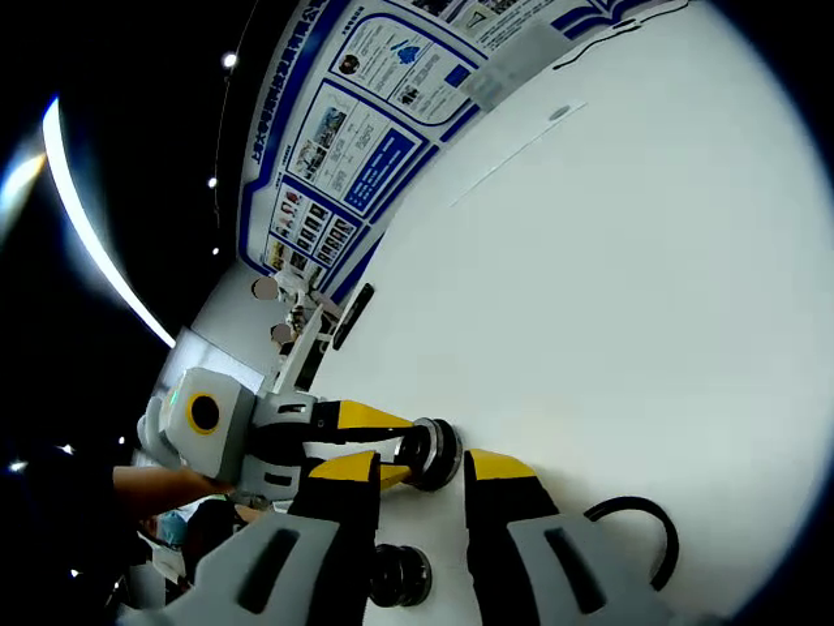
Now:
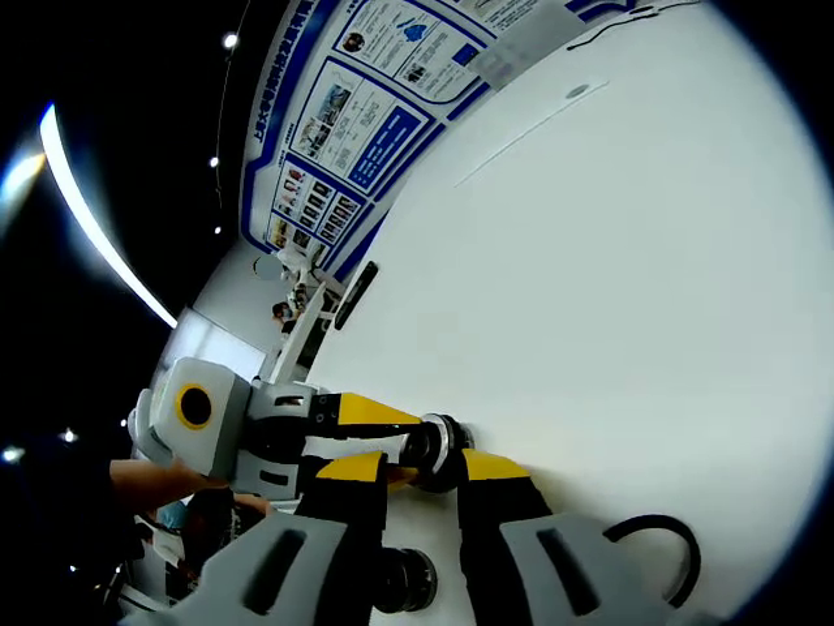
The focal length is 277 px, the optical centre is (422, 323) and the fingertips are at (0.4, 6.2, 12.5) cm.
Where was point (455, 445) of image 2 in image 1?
[444, 446]
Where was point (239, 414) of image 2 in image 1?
[244, 421]
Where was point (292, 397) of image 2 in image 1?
[295, 405]
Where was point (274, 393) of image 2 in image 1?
[277, 402]
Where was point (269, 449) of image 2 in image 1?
[272, 453]
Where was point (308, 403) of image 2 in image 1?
[309, 410]
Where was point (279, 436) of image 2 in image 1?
[282, 441]
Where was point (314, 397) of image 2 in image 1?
[315, 404]
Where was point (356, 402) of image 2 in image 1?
[354, 408]
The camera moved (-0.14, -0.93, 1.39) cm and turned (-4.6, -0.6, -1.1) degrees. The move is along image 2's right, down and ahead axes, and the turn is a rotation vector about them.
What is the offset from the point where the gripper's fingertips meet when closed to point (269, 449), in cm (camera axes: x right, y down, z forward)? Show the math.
In image 1: (272, 453)
Lens distortion: large, but it has little effect on this depth
Without the rotation = (272, 453) rotated by (4.6, 0.6, 1.1) degrees = (278, 423)
Parallax in y = 423 − 449 = -26 px
Pixels from centre = 423 − 323 = 100 px
Depth = (focal length × move down − pixels from centre × move ahead) ÷ parallax = (277 × (-0.93) − 100 × 1.39) ÷ (-26) = (-257.61 − 139) ÷ (-26) = -396.61 ÷ (-26) = 15.3 cm
Right of the camera ≈ -10.4 cm
Down from the camera ≈ 8.6 cm
From the fingertips = (right, down, depth) − fingertips = (-10.4, 8.6, 15.3) − (0.4, 6.2, 12.5) = (-10.8, 2.4, 2.8) cm
Between the fingers? no
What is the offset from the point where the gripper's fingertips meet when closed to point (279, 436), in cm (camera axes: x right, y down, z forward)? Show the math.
In image 1: (282, 441)
Lens distortion: large, but it has little effect on this depth
Without the rotation = (282, 441) rotated by (4.6, 0.6, 1.1) degrees = (288, 412)
Parallax in y = 412 − 436 = -24 px
Pixels from centre = 412 − 323 = 89 px
Depth = (focal length × move down − pixels from centre × move ahead) ÷ parallax = (277 × (-0.93) − 89 × 1.39) ÷ (-24) = (-257.61 − 123.71) ÷ (-24) = -381.32 ÷ (-24) = 15.9 cm
Right of the camera ≈ -9.7 cm
Down from the camera ≈ 7.7 cm
From the fingertips = (right, down, depth) − fingertips = (-9.7, 7.7, 15.9) − (0.4, 6.2, 12.5) = (-10.1, 1.5, 3.4) cm
Between the fingers? no
